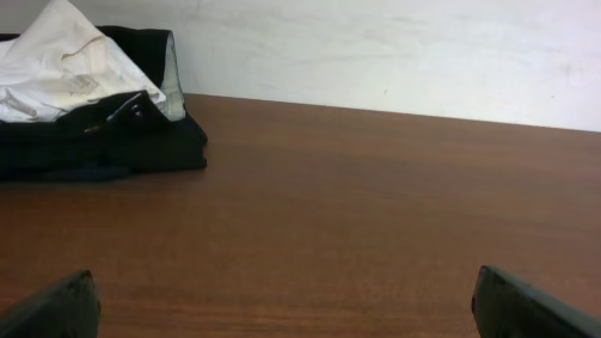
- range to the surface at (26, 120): 14.4 in
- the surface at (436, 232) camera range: 15.4 in
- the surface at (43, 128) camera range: 14.4 in
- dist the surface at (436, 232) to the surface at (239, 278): 7.9 in
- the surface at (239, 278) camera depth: 12.4 in
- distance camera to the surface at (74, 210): 14.2 in
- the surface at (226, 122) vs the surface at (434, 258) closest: the surface at (434, 258)
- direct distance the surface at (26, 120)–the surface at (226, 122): 9.6 in
